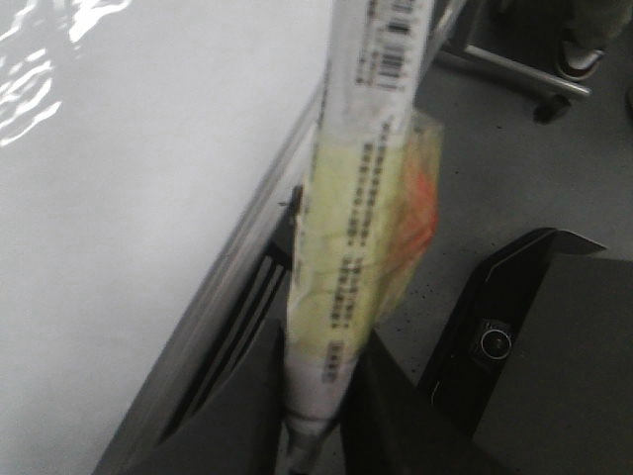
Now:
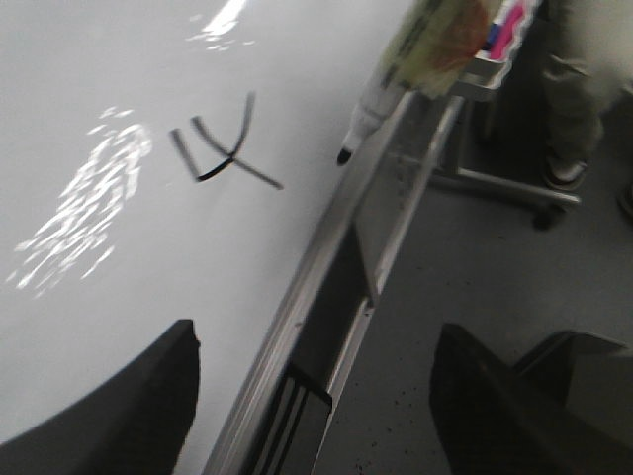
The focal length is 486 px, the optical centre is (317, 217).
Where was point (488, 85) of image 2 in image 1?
out of view
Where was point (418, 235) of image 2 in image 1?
hidden
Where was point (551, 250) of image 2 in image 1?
[547, 144]
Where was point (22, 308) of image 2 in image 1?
out of view
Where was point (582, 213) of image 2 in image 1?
[587, 107]
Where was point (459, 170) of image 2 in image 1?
[467, 47]
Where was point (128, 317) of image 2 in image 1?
[58, 179]
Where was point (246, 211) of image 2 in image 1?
[222, 54]
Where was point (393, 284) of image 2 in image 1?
hidden
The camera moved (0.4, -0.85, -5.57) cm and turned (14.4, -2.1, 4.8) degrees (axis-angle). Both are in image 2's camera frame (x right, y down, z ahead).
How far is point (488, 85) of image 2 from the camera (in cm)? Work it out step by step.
Match in image 1: out of view, so can't triangulate
Estimated depth ≈ 56.3 cm
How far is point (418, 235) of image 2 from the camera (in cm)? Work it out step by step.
Match in image 1: hidden, so can't triangulate
Estimated depth ≈ 118.9 cm
